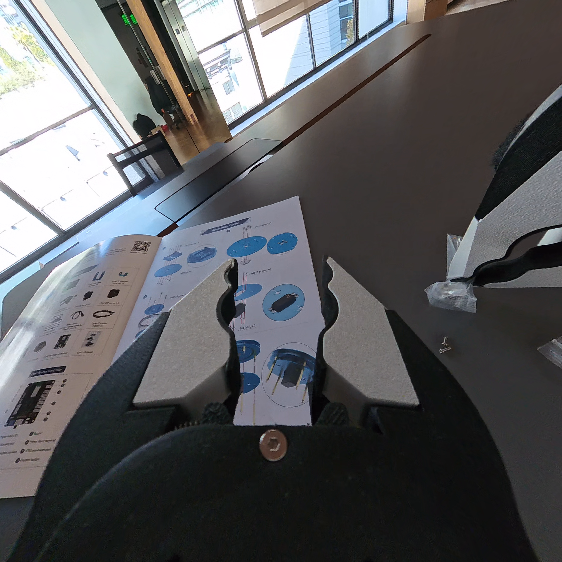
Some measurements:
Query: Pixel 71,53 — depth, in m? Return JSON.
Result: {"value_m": 1.94}
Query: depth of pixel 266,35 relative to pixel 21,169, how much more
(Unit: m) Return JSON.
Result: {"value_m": 0.78}
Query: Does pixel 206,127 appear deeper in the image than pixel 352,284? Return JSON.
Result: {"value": true}
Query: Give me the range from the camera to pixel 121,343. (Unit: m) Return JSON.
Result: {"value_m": 0.24}
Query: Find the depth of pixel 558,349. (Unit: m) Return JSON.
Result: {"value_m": 0.14}
